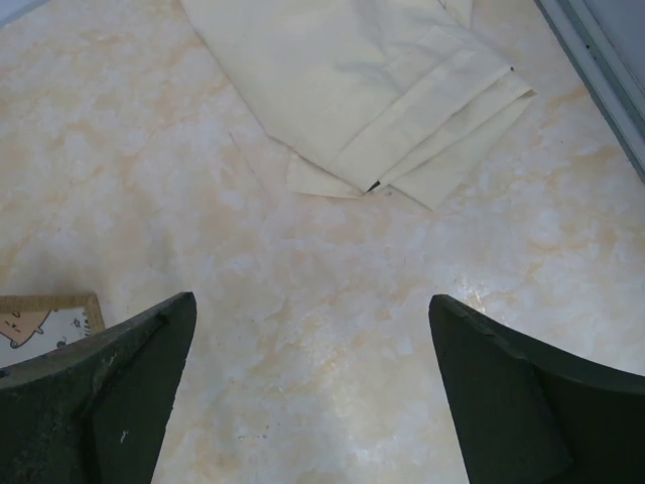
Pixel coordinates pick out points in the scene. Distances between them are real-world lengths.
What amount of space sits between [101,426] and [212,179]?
290 millimetres

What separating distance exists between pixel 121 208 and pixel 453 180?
0.970 ft

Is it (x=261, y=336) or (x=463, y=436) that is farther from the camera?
(x=261, y=336)

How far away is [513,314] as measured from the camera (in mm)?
292

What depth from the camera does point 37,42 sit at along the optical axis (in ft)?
1.349

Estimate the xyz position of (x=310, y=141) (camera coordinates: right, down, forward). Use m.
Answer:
(-0.009, -0.080, 0.307)

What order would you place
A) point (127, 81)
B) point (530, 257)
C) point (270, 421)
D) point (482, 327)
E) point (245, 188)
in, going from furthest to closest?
1. point (127, 81)
2. point (245, 188)
3. point (270, 421)
4. point (530, 257)
5. point (482, 327)

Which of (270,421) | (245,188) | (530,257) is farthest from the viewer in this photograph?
(245,188)

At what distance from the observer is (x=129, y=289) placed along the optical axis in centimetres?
35.5

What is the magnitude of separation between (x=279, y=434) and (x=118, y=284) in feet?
0.641

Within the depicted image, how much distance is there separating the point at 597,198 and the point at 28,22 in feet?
1.867

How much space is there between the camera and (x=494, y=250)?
0.300 metres

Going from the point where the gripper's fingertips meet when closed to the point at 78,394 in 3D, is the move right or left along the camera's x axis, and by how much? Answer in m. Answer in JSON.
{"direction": "left", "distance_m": 0.044}

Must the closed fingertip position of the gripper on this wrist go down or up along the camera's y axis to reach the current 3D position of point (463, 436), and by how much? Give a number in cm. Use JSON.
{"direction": "down", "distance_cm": 3.6}

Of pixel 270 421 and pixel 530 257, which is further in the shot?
pixel 270 421

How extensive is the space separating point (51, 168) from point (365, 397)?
368 mm

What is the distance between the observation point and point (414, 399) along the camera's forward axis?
29.8 cm

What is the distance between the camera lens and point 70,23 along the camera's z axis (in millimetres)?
406

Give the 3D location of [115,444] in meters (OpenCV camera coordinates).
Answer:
(-0.048, 0.046, 0.091)

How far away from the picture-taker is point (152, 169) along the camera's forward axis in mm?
366

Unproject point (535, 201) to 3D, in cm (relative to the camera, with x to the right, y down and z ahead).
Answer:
(16.2, -3.4, 29.9)

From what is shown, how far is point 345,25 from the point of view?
0.299 m

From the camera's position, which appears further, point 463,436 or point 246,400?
point 246,400

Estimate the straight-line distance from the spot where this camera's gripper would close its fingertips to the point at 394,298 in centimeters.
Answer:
17.3

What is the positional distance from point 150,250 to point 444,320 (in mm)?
299

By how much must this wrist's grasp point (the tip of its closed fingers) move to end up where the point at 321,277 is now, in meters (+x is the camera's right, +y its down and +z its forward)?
(0.003, 0.006, 0.174)

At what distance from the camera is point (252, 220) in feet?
1.117
